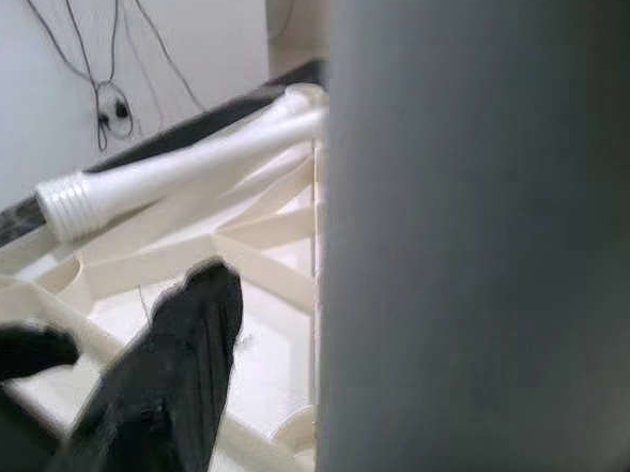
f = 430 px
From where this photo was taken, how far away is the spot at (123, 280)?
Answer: Approx. 346 mm
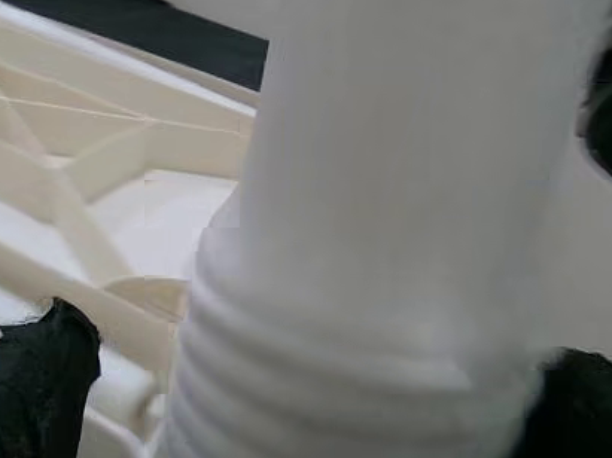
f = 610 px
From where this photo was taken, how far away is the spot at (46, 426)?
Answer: Approx. 71 mm
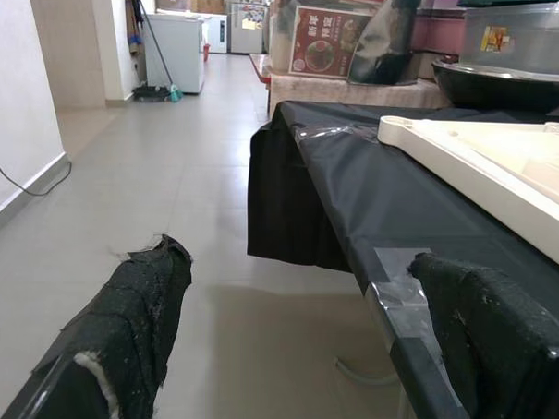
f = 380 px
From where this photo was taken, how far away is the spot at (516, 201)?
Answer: Approx. 376 mm
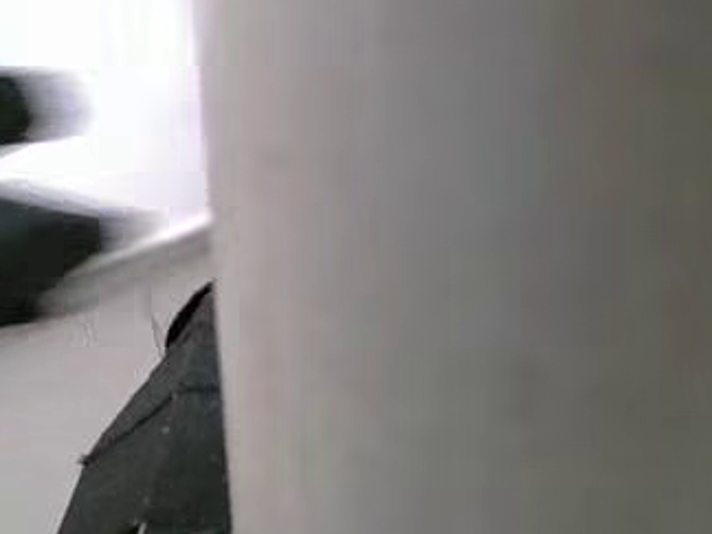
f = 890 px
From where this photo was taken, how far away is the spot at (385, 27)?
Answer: Approx. 45 mm
